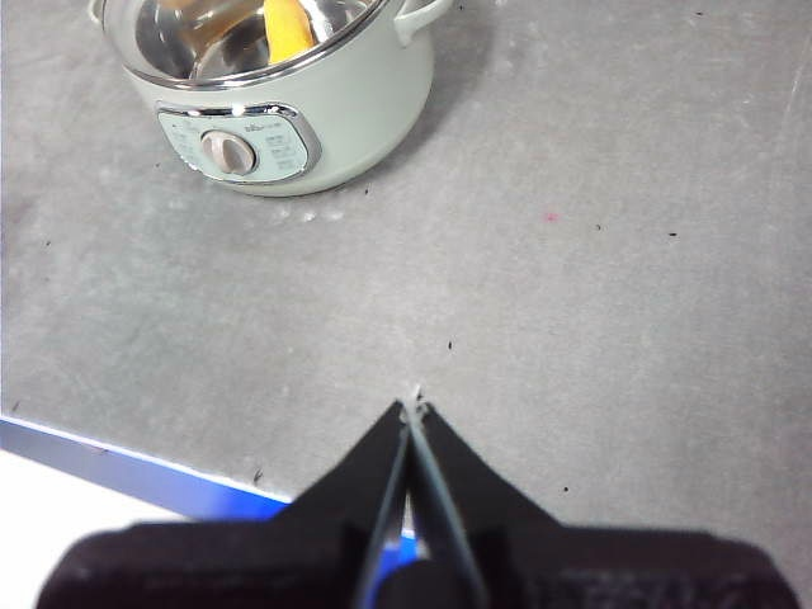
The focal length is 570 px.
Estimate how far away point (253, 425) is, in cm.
41.1
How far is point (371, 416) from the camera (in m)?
0.40
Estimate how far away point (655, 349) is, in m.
0.39
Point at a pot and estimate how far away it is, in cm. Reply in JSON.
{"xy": [274, 108], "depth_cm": 39.1}
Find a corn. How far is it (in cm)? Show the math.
Location: (289, 22)
Endpoints: (265, 33), (312, 26)
Span in pixels = sqrt((312 - 265)^2 + (33 - 26)^2) = 48 px
True span: about 4.0 cm
Depth = focal length * true span / span in pixels = 570 * 4.0 / 48 = 47.5 cm
